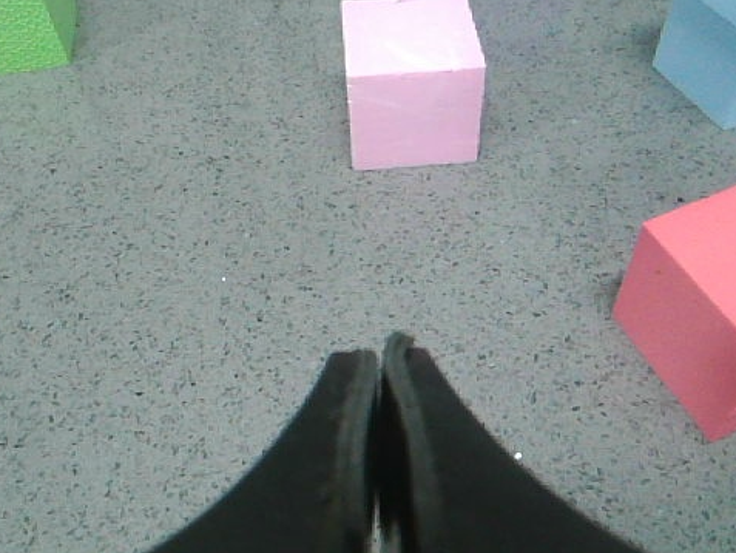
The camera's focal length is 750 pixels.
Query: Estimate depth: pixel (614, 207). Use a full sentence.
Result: Relative to the camera, pixel (614, 207) sits at a depth of 35.2cm.
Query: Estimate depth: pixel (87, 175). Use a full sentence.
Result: Relative to the camera, pixel (87, 175) sits at a depth of 37.9cm.
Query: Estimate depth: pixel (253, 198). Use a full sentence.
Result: Relative to the camera, pixel (253, 198) sits at a depth of 36.5cm.
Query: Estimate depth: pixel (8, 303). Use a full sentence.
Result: Relative to the camera, pixel (8, 303) sits at a depth of 33.3cm.
